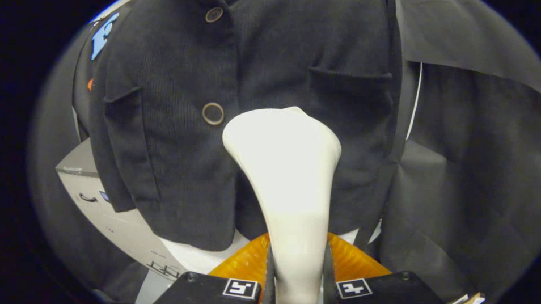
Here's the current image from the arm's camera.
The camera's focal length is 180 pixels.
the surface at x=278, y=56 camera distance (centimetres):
15.3
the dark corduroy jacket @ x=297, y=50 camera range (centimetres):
14.9
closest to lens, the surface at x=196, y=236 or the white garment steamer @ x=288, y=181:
white garment steamer @ x=288, y=181
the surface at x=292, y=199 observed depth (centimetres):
11.4
